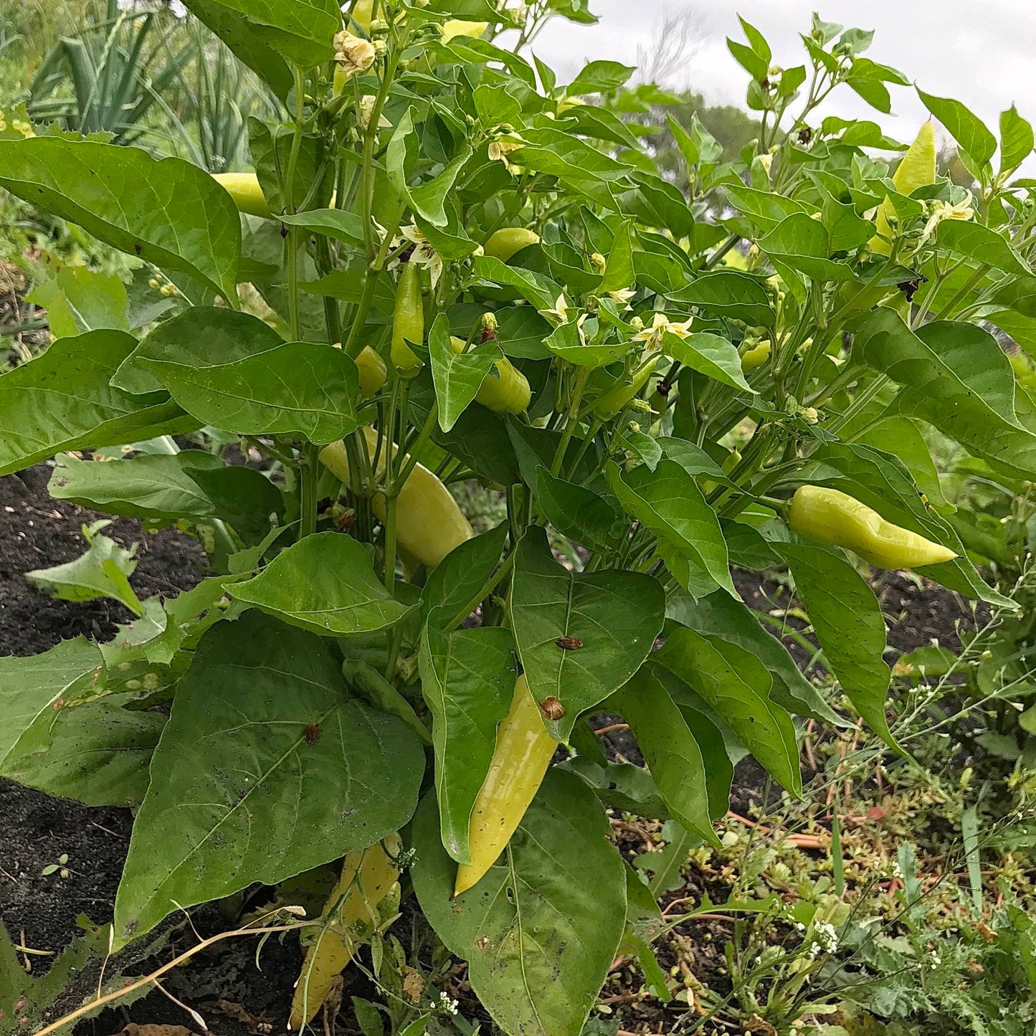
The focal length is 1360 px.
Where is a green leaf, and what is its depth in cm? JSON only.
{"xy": [260, 774], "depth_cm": 60.9}
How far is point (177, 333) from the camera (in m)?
0.577
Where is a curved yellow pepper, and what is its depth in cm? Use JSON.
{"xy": [507, 784], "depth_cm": 62.1}
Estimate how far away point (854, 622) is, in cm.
63.7
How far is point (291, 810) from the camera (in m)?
0.603
